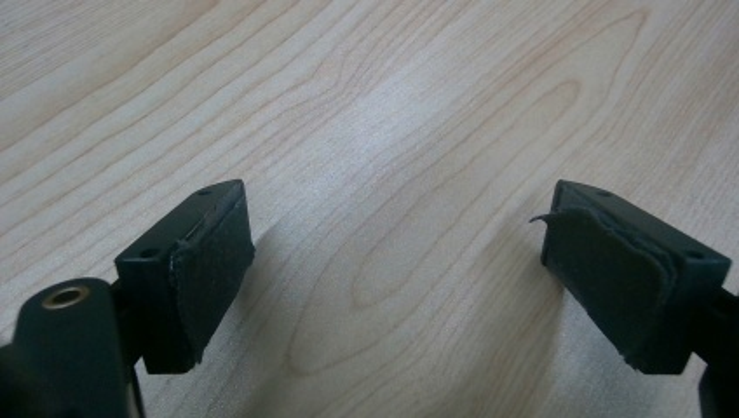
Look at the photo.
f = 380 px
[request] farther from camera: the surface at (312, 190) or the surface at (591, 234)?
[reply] The surface at (312, 190)
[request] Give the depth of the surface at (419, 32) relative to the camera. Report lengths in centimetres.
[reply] ~13.8 centimetres
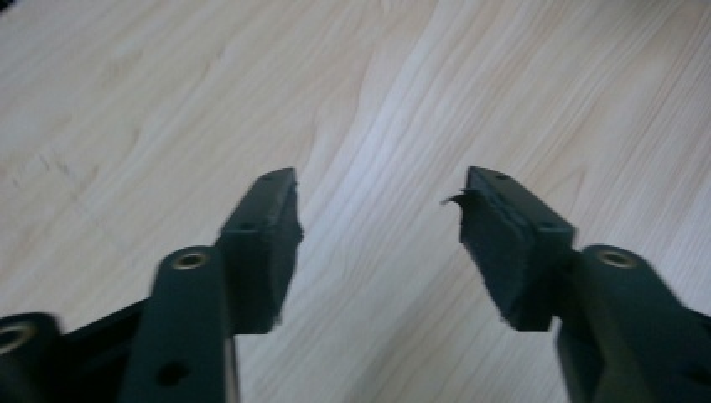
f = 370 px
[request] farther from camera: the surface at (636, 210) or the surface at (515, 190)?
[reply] The surface at (636, 210)
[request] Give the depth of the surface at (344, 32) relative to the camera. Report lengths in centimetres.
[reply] ~24.0 centimetres
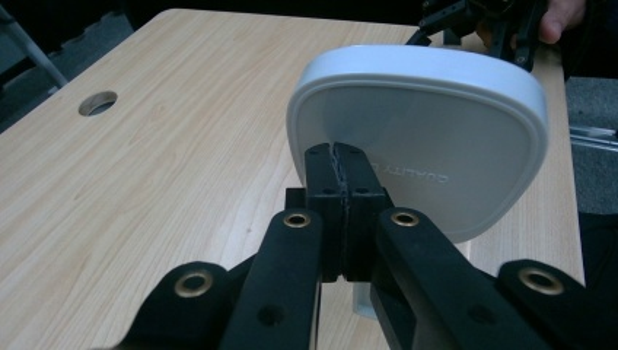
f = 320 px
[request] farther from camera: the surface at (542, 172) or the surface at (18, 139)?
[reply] The surface at (18, 139)
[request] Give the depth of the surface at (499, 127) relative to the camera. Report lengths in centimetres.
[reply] ~8.9 centimetres
